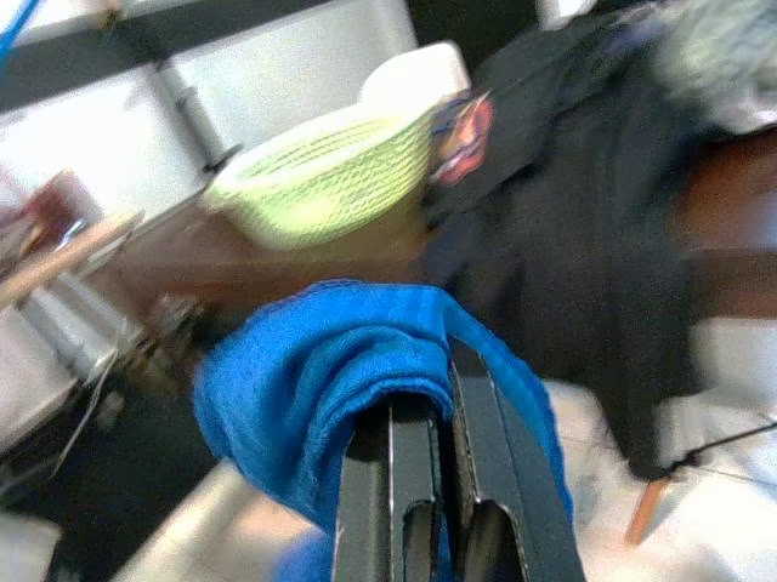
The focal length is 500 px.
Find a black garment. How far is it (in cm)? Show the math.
Position in the image: (551, 245)
Edges: (430, 245), (673, 246)
Apparent size = √((673 - 430)² + (246 - 245)²) = 243 px
Real size ≈ 18.9 cm
Depth = focal length × real size / apparent size = 500 × 18.9 / 243 = 38.9 cm
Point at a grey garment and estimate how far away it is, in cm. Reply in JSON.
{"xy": [716, 55], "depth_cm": 39.6}
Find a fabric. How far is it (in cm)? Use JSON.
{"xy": [282, 391], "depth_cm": 9.2}
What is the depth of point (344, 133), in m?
0.743
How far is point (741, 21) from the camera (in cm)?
40.0
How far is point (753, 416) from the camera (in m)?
0.932
